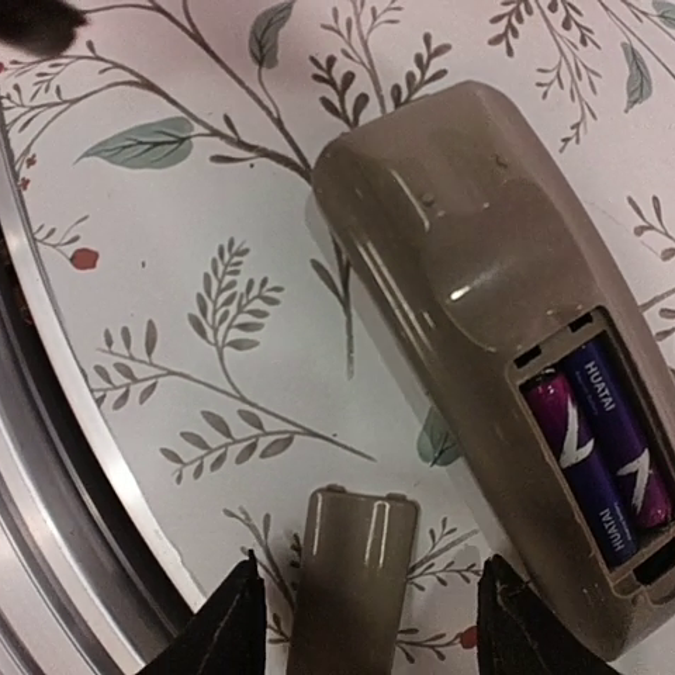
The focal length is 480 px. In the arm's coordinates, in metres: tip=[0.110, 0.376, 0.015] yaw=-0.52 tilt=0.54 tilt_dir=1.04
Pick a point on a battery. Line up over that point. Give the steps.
Battery: pixel (553, 407)
Where the gripper would land: (369, 575)
Error right in the picture ≈ 0.036 m
Error up in the picture ≈ 0.036 m
Picture right, in the arm's axes = (cos(yaw), sin(yaw)) = (cos(-0.52), sin(-0.52)) = (0.868, -0.497)
Picture up, in the arm's axes = (-sin(yaw), cos(yaw)) = (0.497, 0.868)
Move = error right * picture right + error up * picture up = 0.036 * (0.868, -0.497) + 0.036 * (0.497, 0.868) = (0.049, 0.013) m
Goal = tip + move = (0.110, 0.376) + (0.049, 0.013) = (0.159, 0.389) m
Distance to move = sqrt(0.049^2 + 0.013^2) = 0.051 m
Lined up already (within 0.02 m)? 0.051 >= 0.02, so no
